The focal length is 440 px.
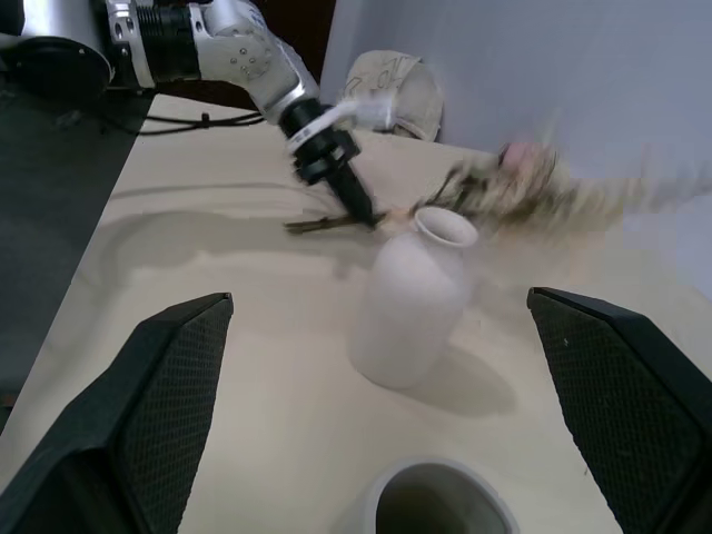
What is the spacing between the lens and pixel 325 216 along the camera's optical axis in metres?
0.510

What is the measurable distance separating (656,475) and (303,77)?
39.3cm

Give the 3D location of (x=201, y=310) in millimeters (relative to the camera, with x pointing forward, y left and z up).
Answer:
(87, 29, -9)

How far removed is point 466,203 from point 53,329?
13.28 inches

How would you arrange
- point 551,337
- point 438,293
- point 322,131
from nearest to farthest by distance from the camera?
point 551,337
point 438,293
point 322,131

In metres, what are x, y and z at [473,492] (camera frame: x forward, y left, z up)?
(0.175, -0.050, -0.092)

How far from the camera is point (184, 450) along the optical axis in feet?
0.241

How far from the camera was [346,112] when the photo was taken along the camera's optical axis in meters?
0.395

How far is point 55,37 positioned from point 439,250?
0.291m

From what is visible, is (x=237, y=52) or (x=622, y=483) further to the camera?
(x=237, y=52)

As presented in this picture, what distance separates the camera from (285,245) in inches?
18.02

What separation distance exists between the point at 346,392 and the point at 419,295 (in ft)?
0.337

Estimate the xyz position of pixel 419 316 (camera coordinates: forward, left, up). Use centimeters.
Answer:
(30.7, -5.0, -3.6)

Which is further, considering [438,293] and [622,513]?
[438,293]

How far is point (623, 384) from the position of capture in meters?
0.071

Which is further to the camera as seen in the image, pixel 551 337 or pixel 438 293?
pixel 438 293

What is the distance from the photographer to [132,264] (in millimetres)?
389

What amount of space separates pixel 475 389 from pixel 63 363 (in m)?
0.317

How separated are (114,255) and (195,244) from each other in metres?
0.072

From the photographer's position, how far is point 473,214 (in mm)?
377

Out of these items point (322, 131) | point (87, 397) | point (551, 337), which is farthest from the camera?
point (322, 131)

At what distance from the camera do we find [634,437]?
68 millimetres

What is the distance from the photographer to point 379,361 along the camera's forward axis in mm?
340
